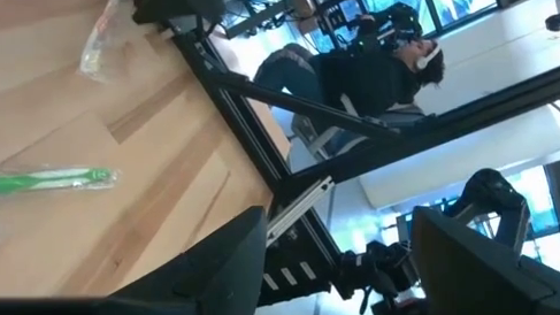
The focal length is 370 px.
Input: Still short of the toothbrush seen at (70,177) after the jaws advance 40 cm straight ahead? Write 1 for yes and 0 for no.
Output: 0
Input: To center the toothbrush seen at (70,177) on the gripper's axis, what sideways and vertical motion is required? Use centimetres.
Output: To line the gripper up with the toothbrush seen at (70,177) in its own frame, it should move 21.5 cm to the left and 7.2 cm down.
